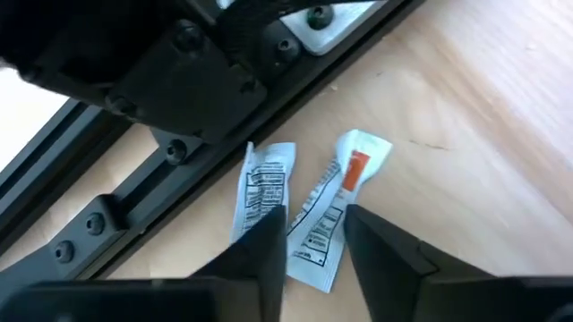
Of the two, the surface at x=209, y=205 and the surface at x=486, y=243, the farther is the surface at x=209, y=205.
From the lens, the surface at x=172, y=258 is about 128mm away.
Measured point to point, the strip packet at x=315, y=234 and the surface at x=486, y=243 are 57mm apart.
